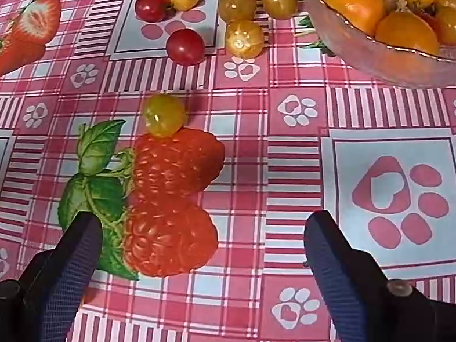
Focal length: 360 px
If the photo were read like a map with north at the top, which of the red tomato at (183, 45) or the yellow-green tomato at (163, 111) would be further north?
the red tomato
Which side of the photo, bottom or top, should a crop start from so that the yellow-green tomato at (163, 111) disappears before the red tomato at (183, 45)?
bottom
